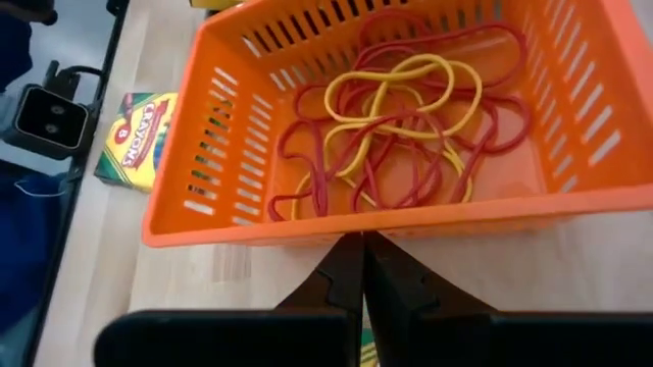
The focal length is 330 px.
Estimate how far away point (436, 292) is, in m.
0.064
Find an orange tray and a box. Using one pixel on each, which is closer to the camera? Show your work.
Orange tray: pixel (272, 46), depth ~ 17.0 cm
Box: pixel (128, 164), depth ~ 23.7 cm
Depths: 17.0 < 23.7
Answer: orange tray
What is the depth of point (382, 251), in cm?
8.7
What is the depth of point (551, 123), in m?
0.119
